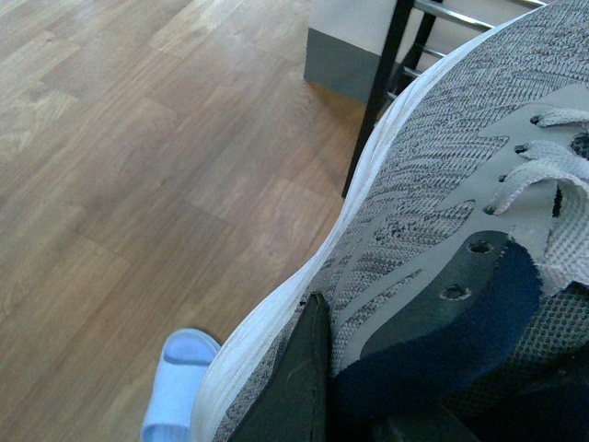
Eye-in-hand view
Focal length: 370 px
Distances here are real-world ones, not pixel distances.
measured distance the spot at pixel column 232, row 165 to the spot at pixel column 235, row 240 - 18.9cm.
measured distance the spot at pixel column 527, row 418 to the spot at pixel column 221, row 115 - 89.9cm.
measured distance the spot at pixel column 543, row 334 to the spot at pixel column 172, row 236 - 71.3cm.
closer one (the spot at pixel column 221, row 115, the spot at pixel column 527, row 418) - The spot at pixel column 527, row 418.
